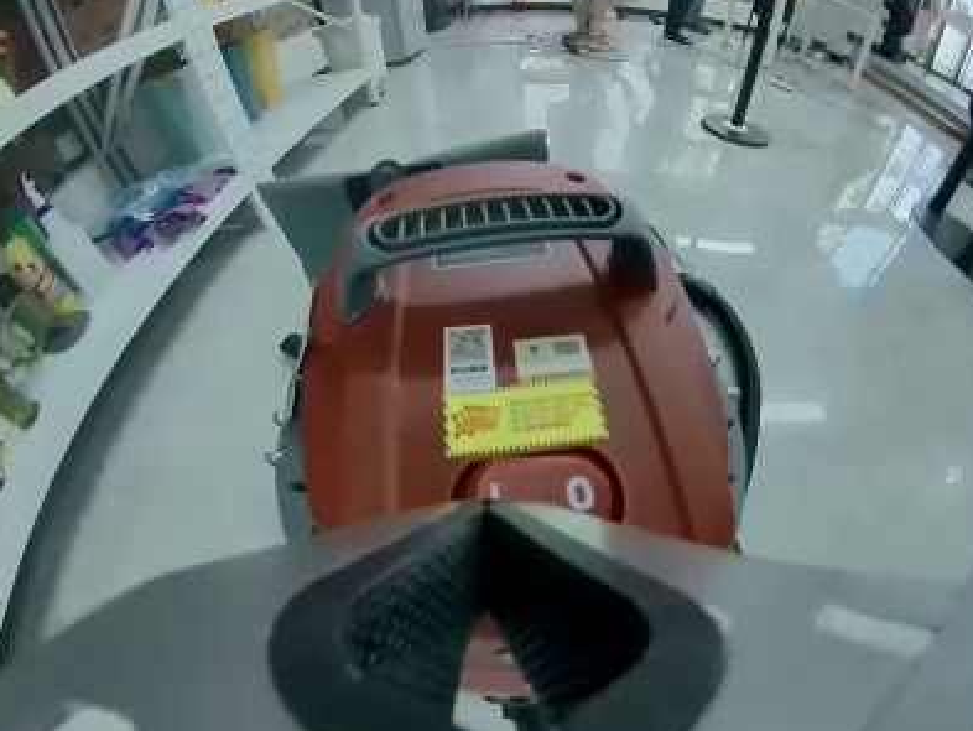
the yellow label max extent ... 5.9 centimeters
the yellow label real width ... 2.3 centimeters
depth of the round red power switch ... 12.6 centimeters
